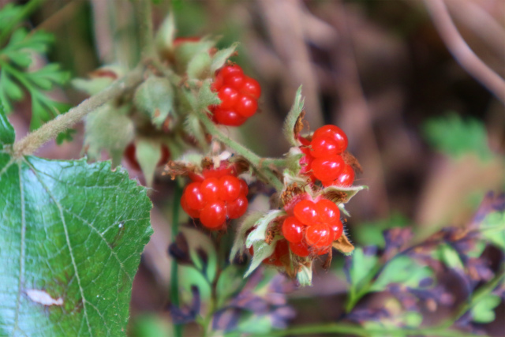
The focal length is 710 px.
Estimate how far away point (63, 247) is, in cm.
11.8
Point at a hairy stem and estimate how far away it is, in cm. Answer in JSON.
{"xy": [76, 114], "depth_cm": 12.6}
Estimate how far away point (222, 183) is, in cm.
11.9
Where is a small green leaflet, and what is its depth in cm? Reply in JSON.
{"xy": [458, 136], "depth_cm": 20.1}
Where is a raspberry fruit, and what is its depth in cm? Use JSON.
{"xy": [215, 197], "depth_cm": 11.8}
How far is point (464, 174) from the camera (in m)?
0.227
